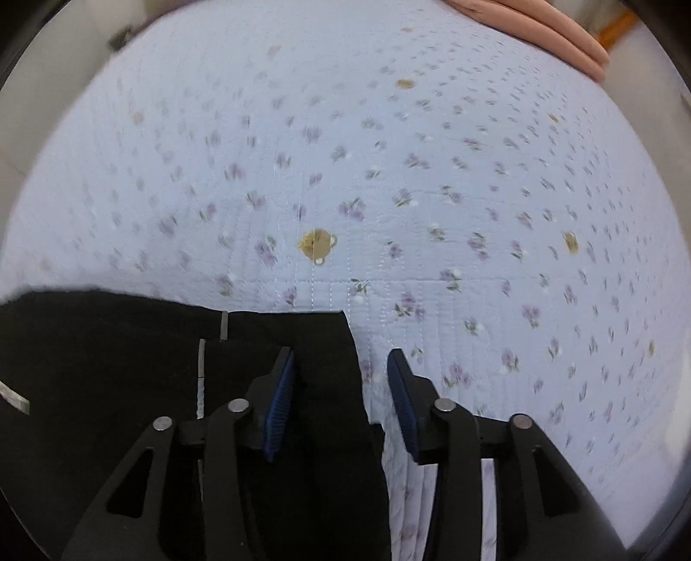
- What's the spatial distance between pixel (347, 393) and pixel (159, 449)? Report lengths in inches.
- about 3 inches
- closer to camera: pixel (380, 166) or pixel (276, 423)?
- pixel (276, 423)
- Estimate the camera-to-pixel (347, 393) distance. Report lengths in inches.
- about 5 inches
